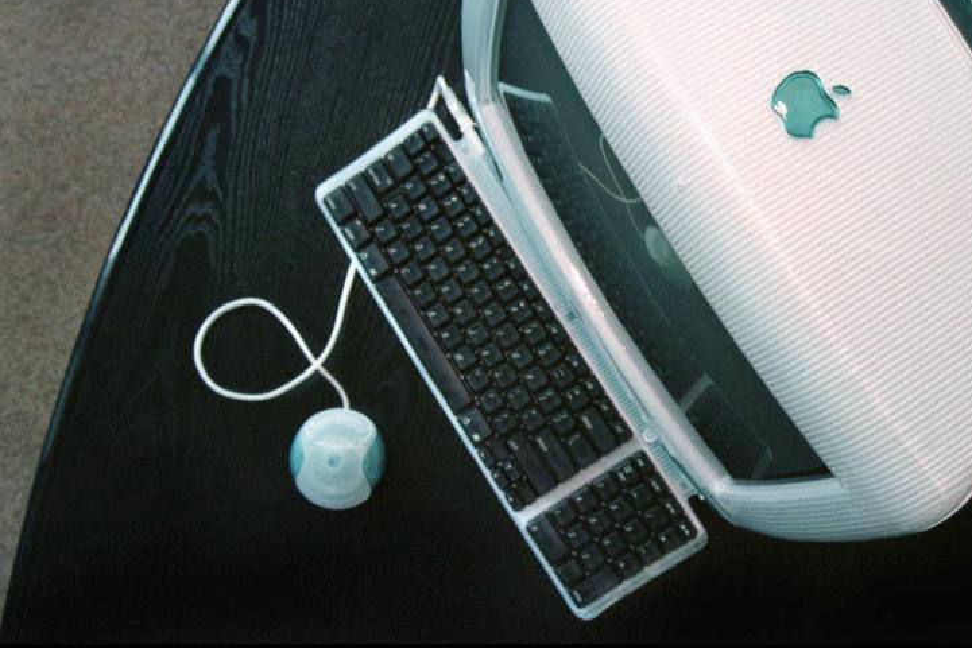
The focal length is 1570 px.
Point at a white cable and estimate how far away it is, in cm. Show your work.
Position in the image: (290, 332)
Opposite edges: (193, 363), (340, 334)
Apparent size = √((340 - 193)² + (363 - 334)²) = 150 px
Actual size ≈ 10.4 cm
Depth = focal length × actual size / apparent size = 1570 × 10.4 / 150 = 108.9 cm
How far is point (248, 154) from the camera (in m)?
1.113
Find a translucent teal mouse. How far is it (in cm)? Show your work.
Position in the image: (337, 458)
Opposite edges: (326, 508), (347, 408)
Apparent size = √((347 - 326)² + (508 - 408)²) = 102 px
Actual size ≈ 7.0 cm
Depth = focal length × actual size / apparent size = 1570 × 7.0 / 102 = 107.7 cm
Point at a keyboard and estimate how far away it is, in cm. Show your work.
Position in the image: (506, 369)
Opposite edges: (368, 151), (643, 584)
Apparent size = √((643 - 368)² + (584 - 151)²) = 513 px
Actual size ≈ 35.9 cm
Depth = focal length × actual size / apparent size = 1570 × 35.9 / 513 = 109.9 cm
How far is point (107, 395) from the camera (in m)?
1.074
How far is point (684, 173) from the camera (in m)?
0.845
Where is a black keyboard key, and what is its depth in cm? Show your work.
Position in the image: (423, 344)
Opposite edges: (383, 279), (464, 408)
Apparent size = √((464 - 383)² + (408 - 279)²) = 152 px
Actual size ≈ 10.7 cm
Depth = focal length × actual size / apparent size = 1570 × 10.7 / 152 = 110.5 cm
